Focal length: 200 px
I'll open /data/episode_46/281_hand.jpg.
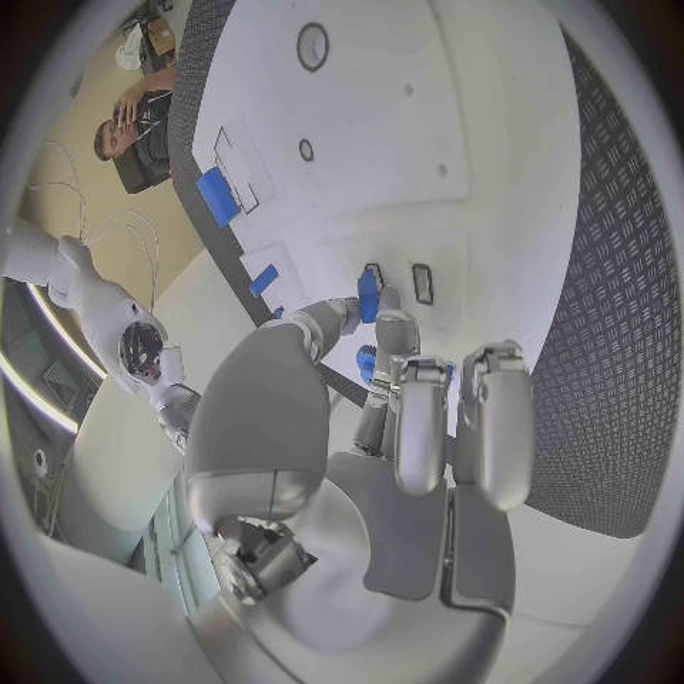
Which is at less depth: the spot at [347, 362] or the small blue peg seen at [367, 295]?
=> Of the two, the spot at [347, 362] and the small blue peg seen at [367, 295], the one nearest the camera is the small blue peg seen at [367, 295].
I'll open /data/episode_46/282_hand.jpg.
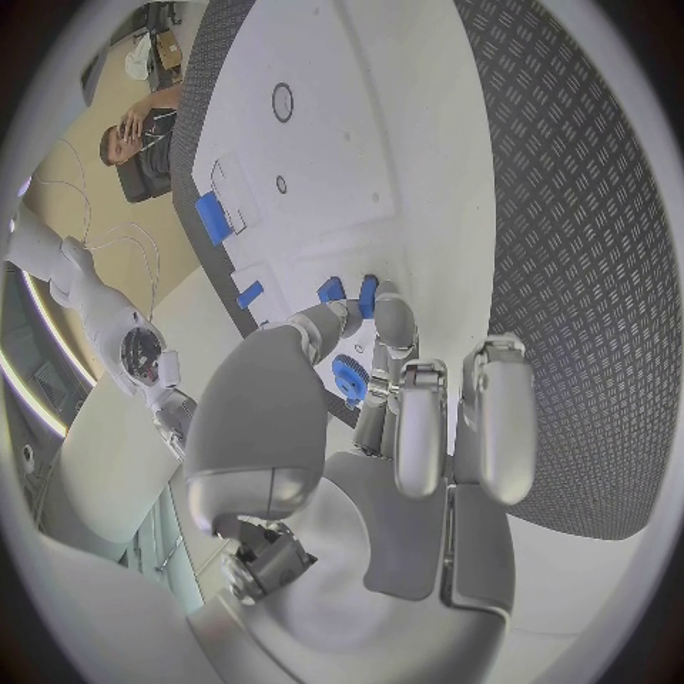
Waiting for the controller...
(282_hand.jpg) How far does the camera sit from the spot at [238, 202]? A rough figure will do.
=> The distance between the lens and the spot at [238, 202] is 6 inches.
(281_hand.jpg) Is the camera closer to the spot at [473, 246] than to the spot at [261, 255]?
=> yes
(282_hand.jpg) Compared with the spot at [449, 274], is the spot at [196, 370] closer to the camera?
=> no
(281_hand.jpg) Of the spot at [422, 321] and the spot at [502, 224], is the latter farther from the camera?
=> no
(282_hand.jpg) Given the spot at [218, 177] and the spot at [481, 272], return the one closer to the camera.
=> Comparing how far the spot at [218, 177] and the spot at [481, 272] are from the camera, the nearer is the spot at [481, 272].
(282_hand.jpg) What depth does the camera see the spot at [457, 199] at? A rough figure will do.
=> The spot at [457, 199] lies at roughly 3 inches from the camera.
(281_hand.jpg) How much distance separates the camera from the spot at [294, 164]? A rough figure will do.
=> From the lens, the spot at [294, 164] is about 4 inches away.
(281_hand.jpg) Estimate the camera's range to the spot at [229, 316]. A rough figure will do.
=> From where the picture was taken, the spot at [229, 316] is about 53 inches away.
